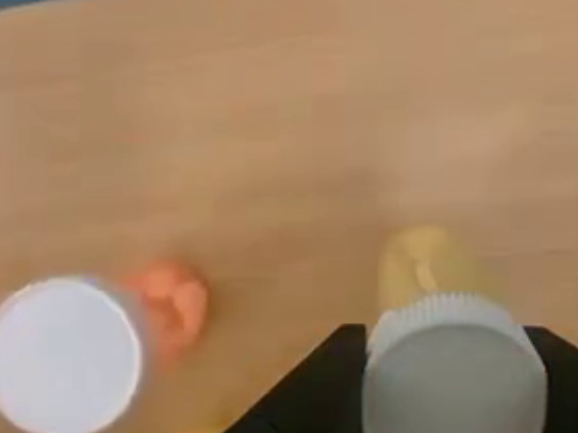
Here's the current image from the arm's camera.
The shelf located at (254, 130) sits 17.2 cm from the camera.
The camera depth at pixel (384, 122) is 16.8 cm.
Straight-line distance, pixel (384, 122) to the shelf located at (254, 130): 3.3 cm.
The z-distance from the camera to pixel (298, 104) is 17.1 cm.
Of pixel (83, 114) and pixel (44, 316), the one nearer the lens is pixel (44, 316).
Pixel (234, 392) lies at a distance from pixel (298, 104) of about 7.5 cm.
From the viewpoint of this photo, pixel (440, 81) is 16.7 cm away.
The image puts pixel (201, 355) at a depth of 17.4 cm.
